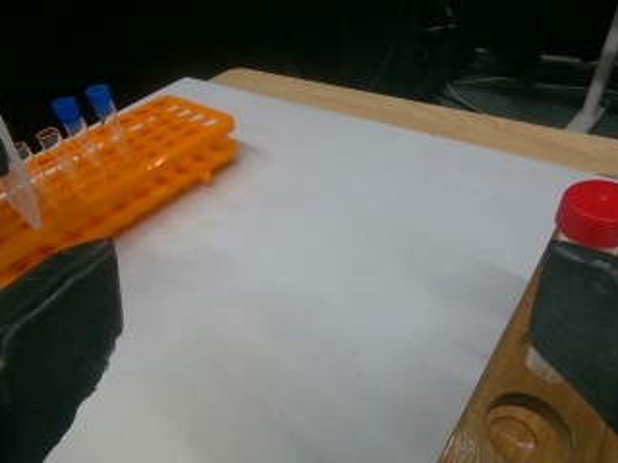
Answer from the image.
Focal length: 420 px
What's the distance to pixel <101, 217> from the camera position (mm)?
About 339 mm

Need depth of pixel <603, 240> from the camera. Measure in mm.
About 130 mm

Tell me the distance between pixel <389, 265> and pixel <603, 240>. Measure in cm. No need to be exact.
About 17 cm

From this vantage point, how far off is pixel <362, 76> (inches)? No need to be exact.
About 62 in

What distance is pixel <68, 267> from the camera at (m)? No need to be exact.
About 0.07 m

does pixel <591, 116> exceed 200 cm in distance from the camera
No

